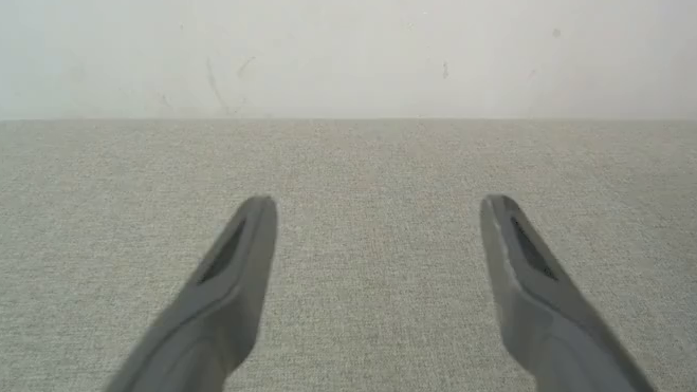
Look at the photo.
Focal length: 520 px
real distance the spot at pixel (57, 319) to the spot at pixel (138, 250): 50 mm
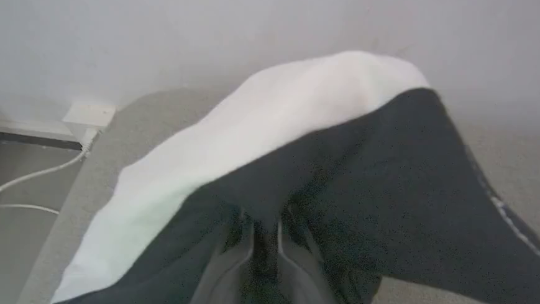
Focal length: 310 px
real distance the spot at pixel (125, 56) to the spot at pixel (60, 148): 373 mm
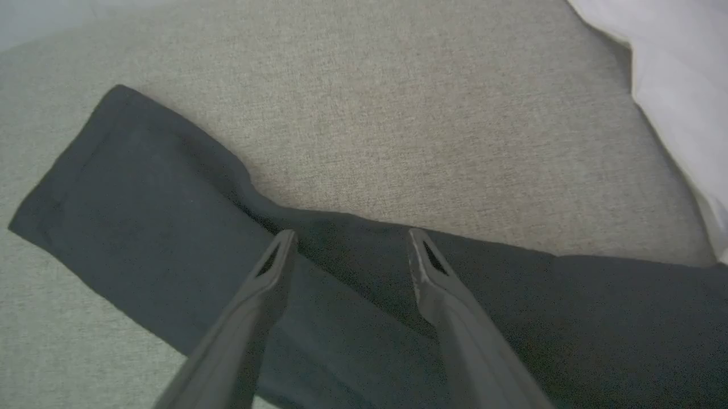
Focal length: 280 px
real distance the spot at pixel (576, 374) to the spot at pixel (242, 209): 178 mm
